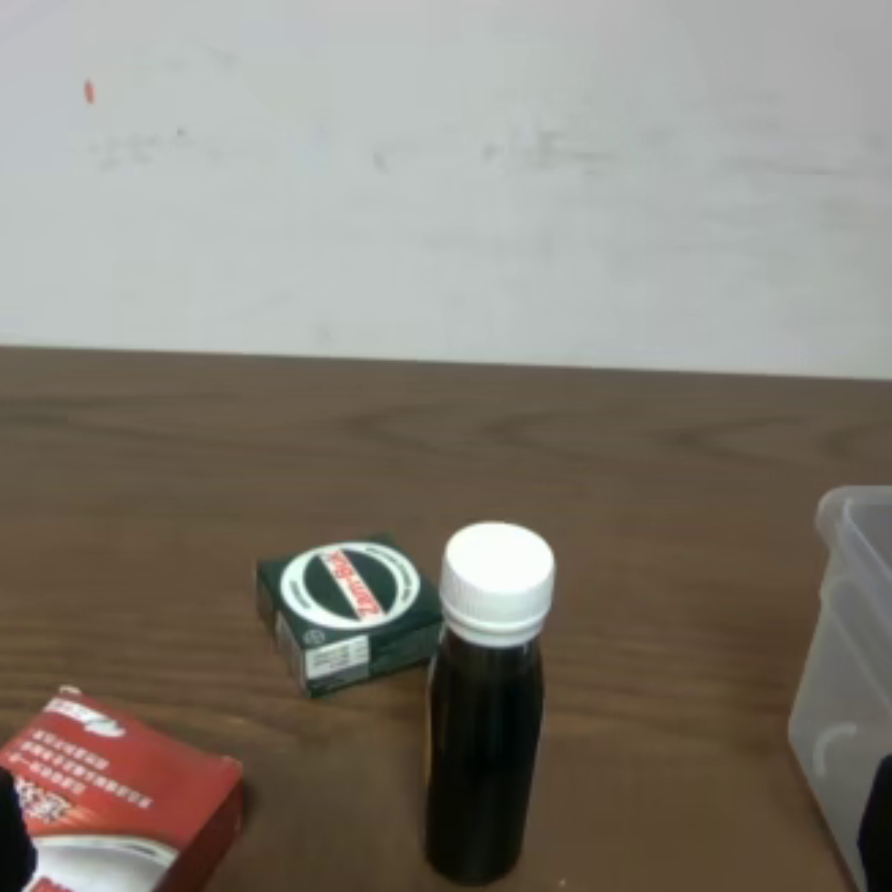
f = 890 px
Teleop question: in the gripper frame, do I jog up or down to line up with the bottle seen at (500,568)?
Down.
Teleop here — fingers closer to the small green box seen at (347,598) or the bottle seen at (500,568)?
The bottle.
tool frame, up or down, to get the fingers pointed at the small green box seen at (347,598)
Down.
